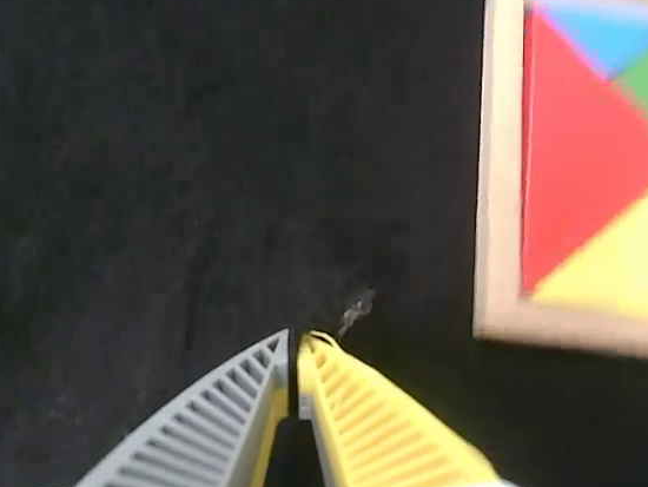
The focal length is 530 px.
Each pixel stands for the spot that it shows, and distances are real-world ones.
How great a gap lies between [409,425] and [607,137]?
0.382ft

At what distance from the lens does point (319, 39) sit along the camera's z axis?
0.174m

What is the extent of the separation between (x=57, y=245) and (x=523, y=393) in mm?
134

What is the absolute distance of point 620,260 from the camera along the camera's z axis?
15.1cm

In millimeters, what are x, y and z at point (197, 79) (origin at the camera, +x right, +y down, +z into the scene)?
(-39, -51, 166)

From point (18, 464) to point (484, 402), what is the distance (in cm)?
12.5

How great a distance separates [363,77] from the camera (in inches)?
6.83

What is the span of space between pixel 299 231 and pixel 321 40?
0.211ft

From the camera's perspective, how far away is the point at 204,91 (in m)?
0.166

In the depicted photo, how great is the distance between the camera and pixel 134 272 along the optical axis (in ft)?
0.496

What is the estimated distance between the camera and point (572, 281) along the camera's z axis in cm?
15.0

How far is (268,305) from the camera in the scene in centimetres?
15.1

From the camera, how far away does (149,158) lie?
6.26 inches

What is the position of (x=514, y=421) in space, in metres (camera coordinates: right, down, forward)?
(0.050, 0.047, 0.141)

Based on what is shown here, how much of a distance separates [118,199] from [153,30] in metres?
0.056

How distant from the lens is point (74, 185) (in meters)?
0.156

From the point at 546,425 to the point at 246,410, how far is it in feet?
0.283

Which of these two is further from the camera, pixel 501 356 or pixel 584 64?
pixel 584 64

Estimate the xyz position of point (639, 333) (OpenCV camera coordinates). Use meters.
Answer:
(0.087, 0.025, 0.148)
